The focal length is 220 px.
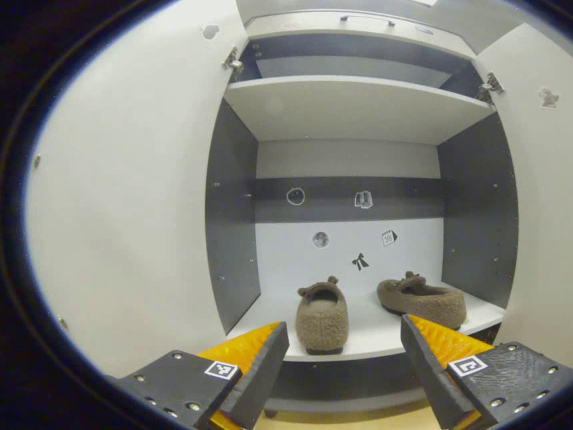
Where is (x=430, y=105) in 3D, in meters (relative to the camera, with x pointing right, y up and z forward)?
(0.253, 0.240, 0.279)

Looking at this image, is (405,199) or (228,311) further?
(405,199)

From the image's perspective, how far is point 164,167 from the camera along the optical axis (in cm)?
16.5

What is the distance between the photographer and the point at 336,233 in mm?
512

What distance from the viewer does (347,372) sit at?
340 millimetres

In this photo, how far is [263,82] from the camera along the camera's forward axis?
0.276 metres

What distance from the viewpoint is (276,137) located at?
51.9 cm

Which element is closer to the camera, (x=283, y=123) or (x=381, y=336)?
(x=381, y=336)

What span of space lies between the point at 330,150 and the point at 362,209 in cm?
19.3

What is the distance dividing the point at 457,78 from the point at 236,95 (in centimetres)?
50.9

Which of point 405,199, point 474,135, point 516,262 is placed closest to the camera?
point 516,262

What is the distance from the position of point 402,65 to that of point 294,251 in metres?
0.595

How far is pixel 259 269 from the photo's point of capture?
0.532 meters

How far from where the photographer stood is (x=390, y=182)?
0.499 m

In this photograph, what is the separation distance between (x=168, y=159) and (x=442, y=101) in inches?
16.80

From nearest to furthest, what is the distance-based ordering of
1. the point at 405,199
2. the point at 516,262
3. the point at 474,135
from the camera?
the point at 516,262, the point at 474,135, the point at 405,199

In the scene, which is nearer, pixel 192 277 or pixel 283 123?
pixel 192 277

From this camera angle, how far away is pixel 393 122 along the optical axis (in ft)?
1.265

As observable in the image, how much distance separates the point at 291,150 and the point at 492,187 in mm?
490

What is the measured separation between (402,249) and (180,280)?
506 millimetres

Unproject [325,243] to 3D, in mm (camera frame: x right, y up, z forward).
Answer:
(95, -81, 515)

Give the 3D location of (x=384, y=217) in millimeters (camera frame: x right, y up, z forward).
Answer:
(245, -6, 498)

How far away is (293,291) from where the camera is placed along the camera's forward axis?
1.699ft
